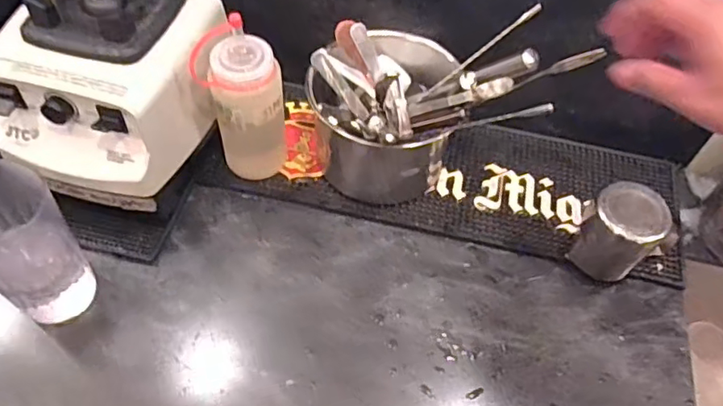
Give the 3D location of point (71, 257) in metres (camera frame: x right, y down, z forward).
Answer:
(-0.263, 0.049, 0.529)

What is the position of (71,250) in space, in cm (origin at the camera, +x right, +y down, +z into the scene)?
(-26.3, 4.3, 52.9)

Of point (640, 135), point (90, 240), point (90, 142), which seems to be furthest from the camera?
point (640, 135)

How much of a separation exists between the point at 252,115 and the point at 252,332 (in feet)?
0.725

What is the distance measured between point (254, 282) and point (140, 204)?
0.142m

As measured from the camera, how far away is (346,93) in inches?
26.00

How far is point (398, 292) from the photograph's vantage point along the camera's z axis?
62.1 centimetres

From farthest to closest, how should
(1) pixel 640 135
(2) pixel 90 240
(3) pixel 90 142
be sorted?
1. (1) pixel 640 135
2. (2) pixel 90 240
3. (3) pixel 90 142

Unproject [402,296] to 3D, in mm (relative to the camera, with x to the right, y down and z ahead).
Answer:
(44, 101, 618)

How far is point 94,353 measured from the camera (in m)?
0.569

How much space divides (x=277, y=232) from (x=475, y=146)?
270 mm

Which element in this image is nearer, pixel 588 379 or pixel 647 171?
pixel 588 379

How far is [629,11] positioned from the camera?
391 mm

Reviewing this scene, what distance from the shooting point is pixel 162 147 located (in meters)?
0.577

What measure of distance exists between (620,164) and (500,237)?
202 millimetres

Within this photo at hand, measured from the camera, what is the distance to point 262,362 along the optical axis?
572mm

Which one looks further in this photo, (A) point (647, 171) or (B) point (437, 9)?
(A) point (647, 171)

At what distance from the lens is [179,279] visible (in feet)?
2.027

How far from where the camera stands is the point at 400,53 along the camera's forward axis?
665mm

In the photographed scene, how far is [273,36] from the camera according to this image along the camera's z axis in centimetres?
70.6

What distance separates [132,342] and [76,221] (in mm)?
152

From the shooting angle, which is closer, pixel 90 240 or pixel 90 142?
pixel 90 142
